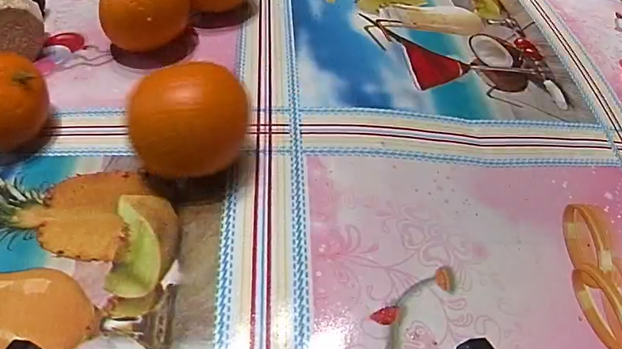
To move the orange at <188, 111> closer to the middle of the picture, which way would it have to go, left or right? Right
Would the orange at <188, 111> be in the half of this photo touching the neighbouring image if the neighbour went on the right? No
